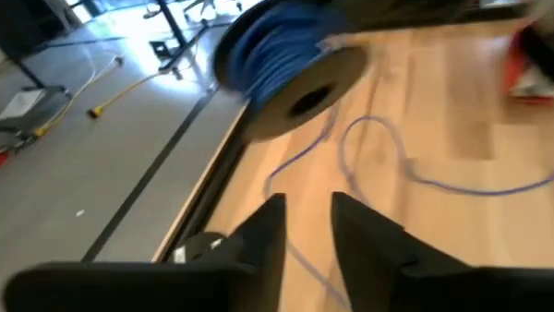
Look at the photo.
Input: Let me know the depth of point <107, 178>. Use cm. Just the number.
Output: 179.0
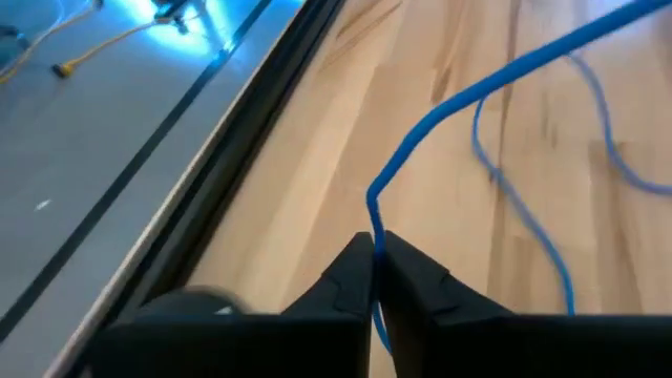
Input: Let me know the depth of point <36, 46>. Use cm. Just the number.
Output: 229.0
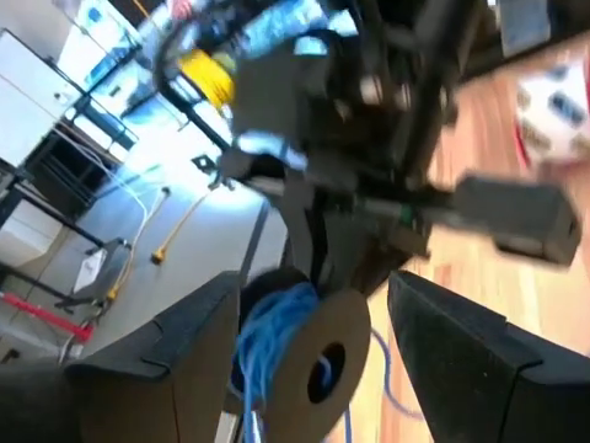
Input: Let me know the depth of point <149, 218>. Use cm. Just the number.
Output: 339.0
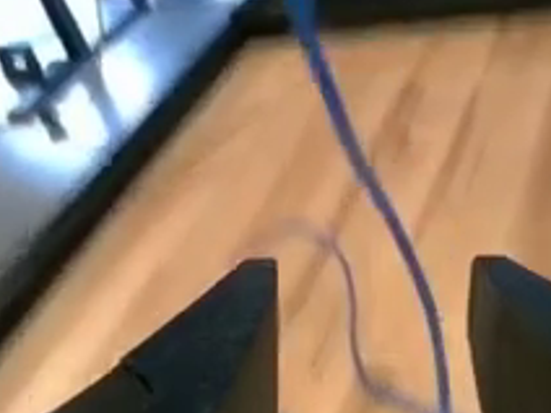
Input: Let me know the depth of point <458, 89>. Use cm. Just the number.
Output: 47.8
